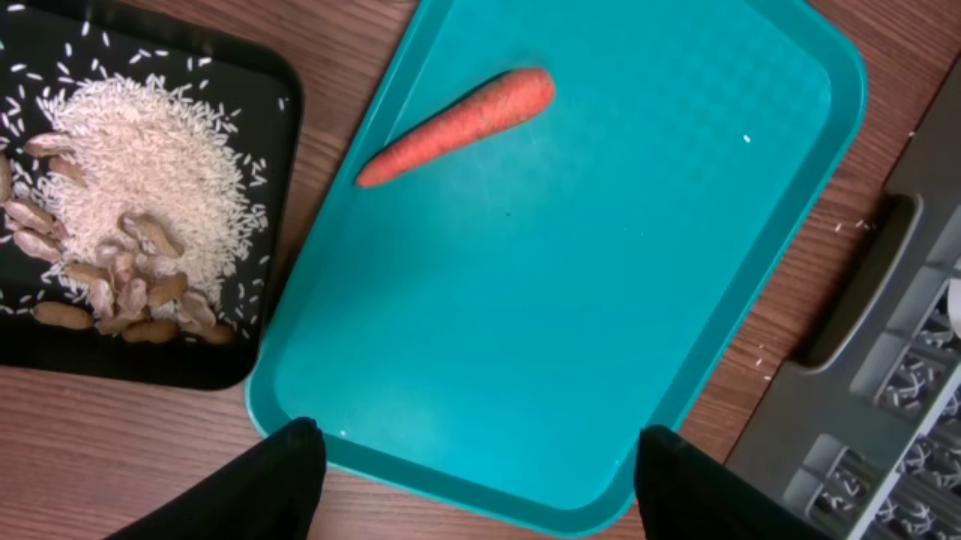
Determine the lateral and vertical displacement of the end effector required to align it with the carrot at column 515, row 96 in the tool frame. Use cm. The in-plane displacement from the gripper axis to the carrot at column 515, row 96 amounts to 1.9 centimeters right and 4.0 centimeters up.
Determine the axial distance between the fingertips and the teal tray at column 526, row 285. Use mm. The teal tray at column 526, row 285: 225 millimeters.
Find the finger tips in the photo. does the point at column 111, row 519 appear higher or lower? In the photo, the point at column 111, row 519 appears lower than the finger tips.
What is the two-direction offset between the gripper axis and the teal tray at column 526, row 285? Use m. The alignment correction needed for the teal tray at column 526, row 285 in the end effector's frame is 0.030 meters right and 0.084 meters down.
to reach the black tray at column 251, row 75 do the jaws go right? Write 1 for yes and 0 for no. 0
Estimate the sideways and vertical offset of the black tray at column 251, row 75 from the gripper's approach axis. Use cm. It's 12.7 centimeters left and 5.2 centimeters up in the gripper's frame.
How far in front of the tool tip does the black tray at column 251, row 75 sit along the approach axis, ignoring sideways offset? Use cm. That'd be 21.7 centimeters.
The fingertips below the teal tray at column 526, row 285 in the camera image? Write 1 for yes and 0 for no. 1.
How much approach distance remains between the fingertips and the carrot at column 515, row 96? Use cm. Estimated 22.1 centimeters.
